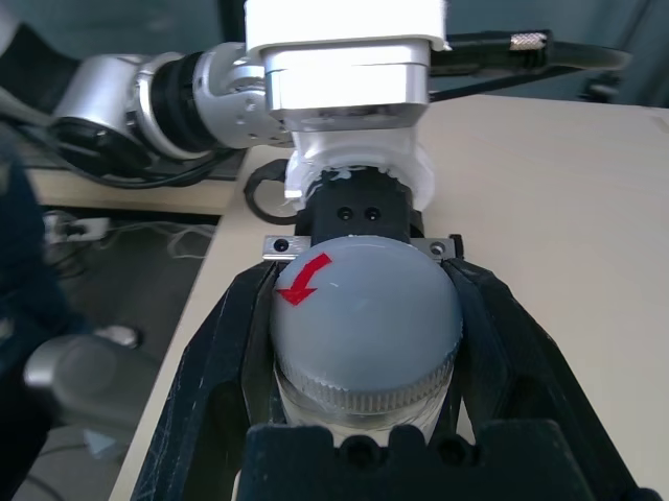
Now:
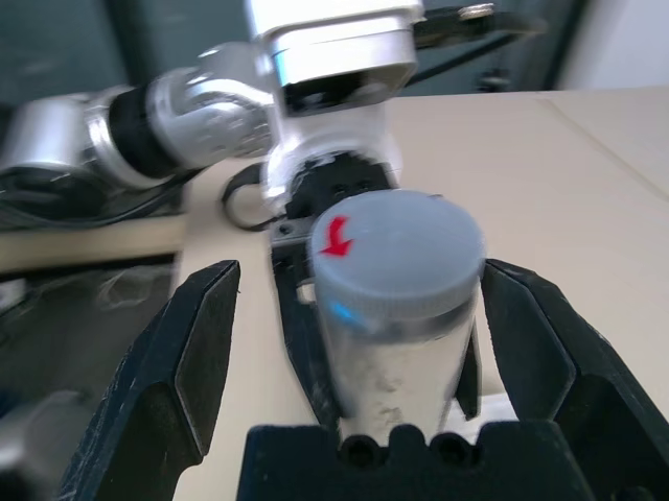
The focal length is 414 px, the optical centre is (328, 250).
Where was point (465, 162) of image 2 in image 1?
[541, 176]
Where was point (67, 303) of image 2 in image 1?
[137, 248]
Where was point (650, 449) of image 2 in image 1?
on the gripper
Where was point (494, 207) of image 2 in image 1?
[561, 232]
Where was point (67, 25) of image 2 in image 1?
out of view
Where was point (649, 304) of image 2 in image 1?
out of view
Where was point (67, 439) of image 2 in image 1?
[97, 376]
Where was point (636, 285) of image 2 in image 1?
out of view
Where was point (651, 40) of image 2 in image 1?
out of view
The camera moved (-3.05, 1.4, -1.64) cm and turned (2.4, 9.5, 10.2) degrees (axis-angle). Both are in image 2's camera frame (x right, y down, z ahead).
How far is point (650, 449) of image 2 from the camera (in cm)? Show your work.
In image 1: it moves with the camera, so can't triangulate
Estimated depth: about 6.4 cm
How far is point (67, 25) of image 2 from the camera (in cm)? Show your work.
In image 1: out of view, so can't triangulate
Estimated depth: about 113.4 cm
